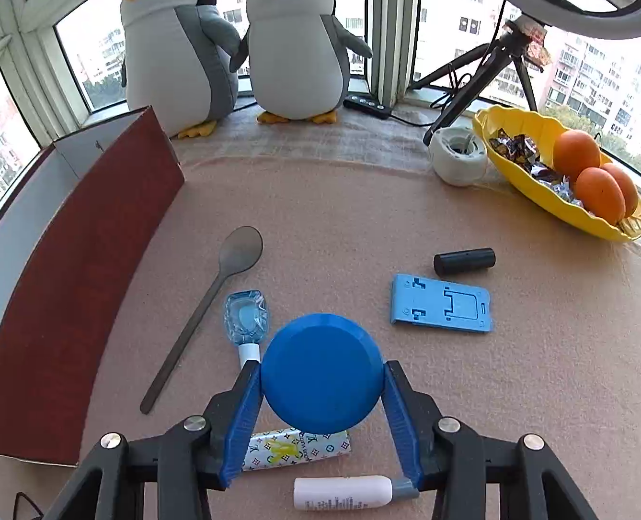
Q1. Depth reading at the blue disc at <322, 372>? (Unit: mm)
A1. 104 millimetres.

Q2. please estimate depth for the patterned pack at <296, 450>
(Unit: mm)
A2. 143 millimetres.

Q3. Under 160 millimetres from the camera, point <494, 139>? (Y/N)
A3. N

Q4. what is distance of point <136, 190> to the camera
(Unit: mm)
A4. Depth: 223 millimetres.

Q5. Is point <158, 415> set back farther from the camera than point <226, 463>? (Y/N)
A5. Y

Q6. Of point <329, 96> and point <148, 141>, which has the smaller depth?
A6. It's point <148, 141>.

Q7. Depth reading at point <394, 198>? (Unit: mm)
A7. Looks like 267 millimetres.

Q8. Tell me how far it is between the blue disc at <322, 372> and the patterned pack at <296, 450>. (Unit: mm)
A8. I get 79 millimetres.

